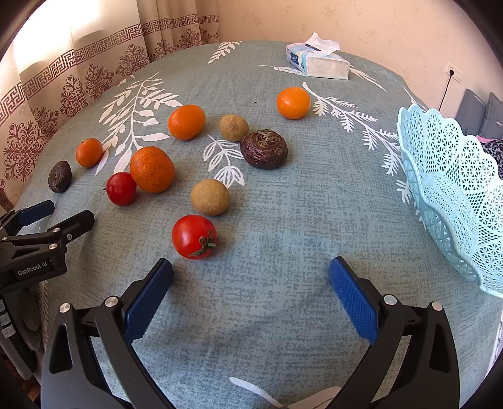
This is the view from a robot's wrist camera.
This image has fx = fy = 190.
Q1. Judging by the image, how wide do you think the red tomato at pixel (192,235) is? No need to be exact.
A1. 1 in

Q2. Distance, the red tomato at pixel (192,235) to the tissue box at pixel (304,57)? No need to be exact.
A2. 13 in

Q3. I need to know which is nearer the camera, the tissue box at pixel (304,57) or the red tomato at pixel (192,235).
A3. The red tomato

